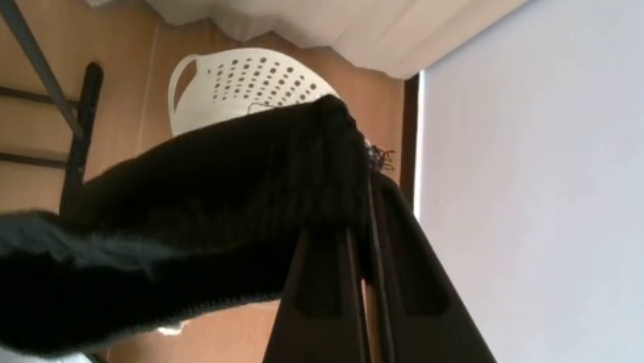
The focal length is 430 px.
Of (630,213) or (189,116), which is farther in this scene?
(189,116)

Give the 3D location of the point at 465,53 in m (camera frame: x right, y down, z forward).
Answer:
(0.419, -0.370, 1.247)

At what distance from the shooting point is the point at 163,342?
3.661ft

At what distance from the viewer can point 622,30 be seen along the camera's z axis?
81.7 centimetres

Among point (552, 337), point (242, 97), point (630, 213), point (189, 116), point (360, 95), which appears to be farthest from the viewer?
point (360, 95)

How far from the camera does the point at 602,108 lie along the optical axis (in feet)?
2.720

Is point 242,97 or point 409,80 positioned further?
point 409,80

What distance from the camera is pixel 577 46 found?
90.1cm

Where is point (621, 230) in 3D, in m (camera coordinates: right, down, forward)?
(0.540, 0.089, 0.757)

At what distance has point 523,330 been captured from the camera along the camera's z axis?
91.4 cm

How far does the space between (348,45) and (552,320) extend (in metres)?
0.947

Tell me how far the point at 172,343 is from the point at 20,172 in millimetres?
583

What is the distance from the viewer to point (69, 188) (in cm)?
107.1

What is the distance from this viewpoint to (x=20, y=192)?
3.459 feet

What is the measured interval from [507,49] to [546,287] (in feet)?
1.949

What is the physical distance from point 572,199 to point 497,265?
242 millimetres

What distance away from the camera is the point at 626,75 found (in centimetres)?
79.5

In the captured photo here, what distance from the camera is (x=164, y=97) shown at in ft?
4.013

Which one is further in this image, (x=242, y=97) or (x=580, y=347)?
(x=242, y=97)

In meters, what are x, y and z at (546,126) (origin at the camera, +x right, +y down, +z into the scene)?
(0.498, -0.120, 0.945)

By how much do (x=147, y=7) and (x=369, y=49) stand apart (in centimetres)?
66.6

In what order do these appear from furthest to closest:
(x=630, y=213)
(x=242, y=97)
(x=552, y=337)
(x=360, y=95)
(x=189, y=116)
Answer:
1. (x=360, y=95)
2. (x=242, y=97)
3. (x=189, y=116)
4. (x=552, y=337)
5. (x=630, y=213)

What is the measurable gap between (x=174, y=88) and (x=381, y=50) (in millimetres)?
715
